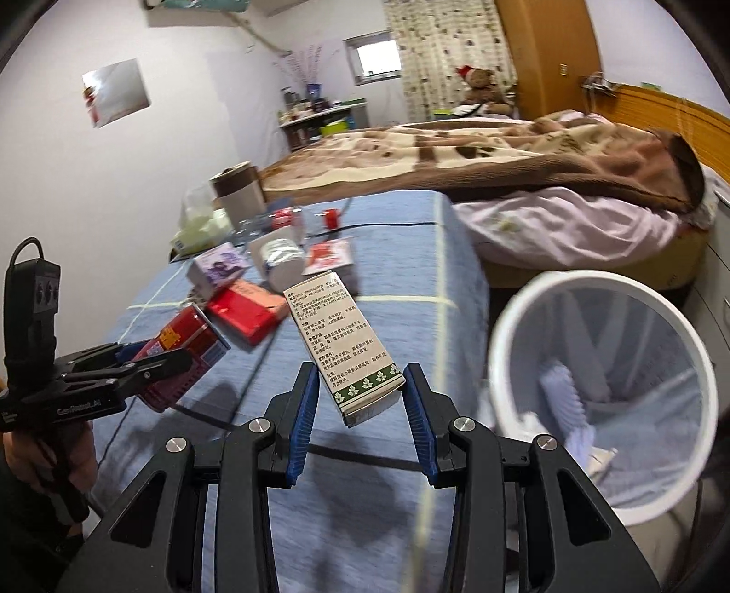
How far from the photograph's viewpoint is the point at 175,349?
16.4cm

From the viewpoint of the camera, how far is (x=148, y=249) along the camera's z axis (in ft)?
3.89

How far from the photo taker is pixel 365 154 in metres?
1.02

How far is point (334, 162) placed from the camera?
1.02 metres

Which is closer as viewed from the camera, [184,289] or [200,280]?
[200,280]

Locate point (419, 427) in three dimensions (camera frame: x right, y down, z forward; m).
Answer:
(0.019, 0.044, 0.087)

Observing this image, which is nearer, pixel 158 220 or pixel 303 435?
pixel 303 435

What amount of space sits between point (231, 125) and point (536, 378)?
227.8 cm

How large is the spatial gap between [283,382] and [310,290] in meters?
0.12

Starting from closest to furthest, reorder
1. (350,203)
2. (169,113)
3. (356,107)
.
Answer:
1. (350,203)
2. (169,113)
3. (356,107)

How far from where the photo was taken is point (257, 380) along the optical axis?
0.759ft

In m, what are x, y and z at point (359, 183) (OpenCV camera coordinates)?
(-0.013, -0.313, 0.741)

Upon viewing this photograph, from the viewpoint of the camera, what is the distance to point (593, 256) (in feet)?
1.43

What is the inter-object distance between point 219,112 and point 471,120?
1689 millimetres

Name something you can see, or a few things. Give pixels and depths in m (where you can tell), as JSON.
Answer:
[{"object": "can", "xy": [185, 351], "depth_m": 0.168}, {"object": "white tub", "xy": [281, 263], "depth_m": 0.297}, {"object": "white mesh bin", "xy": [603, 388]}, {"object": "tall white medicine box", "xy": [341, 346], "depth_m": 0.121}]

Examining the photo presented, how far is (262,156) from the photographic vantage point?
2.04 m

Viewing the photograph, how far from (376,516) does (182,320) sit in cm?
18.9

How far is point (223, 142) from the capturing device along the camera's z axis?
162.0cm
